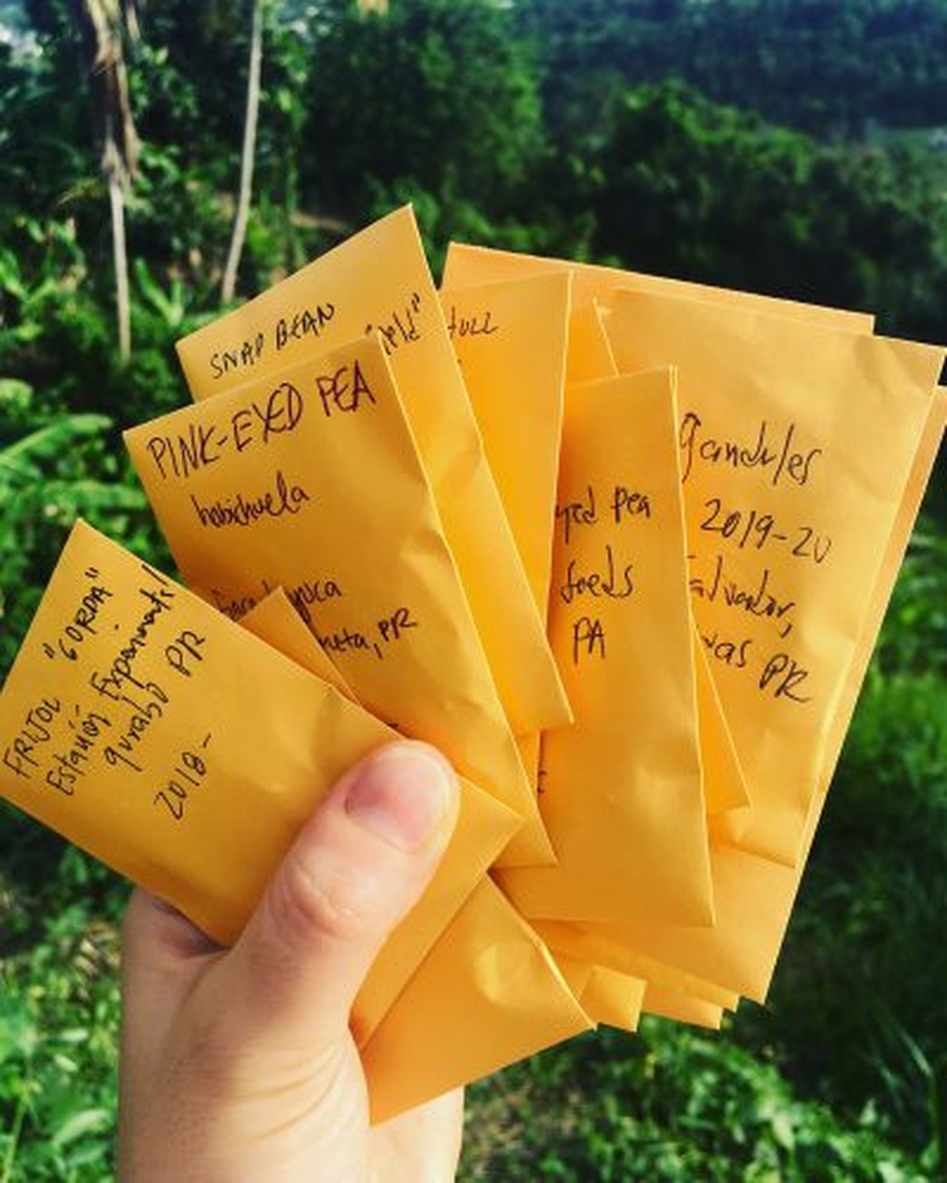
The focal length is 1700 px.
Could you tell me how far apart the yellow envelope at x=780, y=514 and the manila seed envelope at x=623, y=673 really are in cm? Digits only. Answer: 4.3
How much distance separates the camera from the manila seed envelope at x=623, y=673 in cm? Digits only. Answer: 32.2
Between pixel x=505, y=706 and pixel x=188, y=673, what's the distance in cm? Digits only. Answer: 5.9
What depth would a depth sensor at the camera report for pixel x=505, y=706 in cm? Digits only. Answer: 31.8
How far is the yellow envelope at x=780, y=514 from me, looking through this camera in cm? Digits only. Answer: 32.8
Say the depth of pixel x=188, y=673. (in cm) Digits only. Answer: 31.6
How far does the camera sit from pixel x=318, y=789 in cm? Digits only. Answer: 31.8
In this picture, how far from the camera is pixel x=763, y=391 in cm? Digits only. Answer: 32.8
